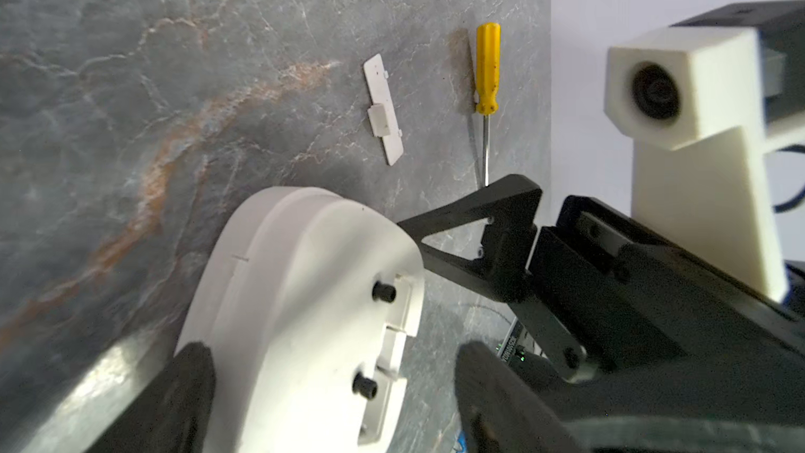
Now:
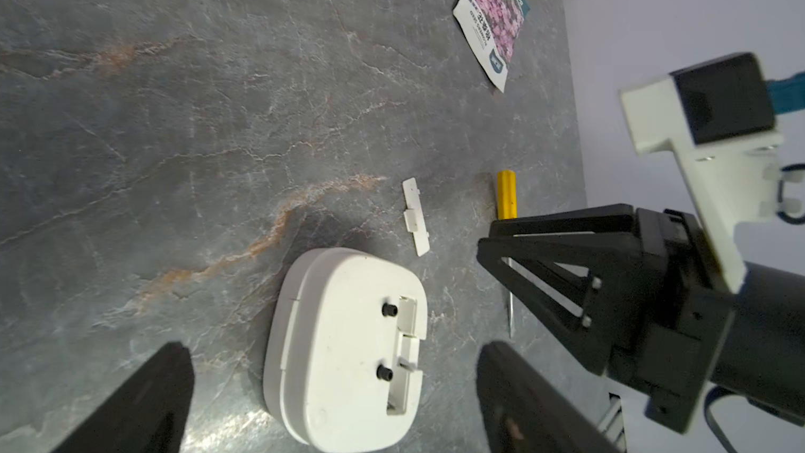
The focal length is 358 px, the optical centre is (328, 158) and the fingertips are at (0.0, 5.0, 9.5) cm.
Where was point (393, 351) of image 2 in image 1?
[375, 351]
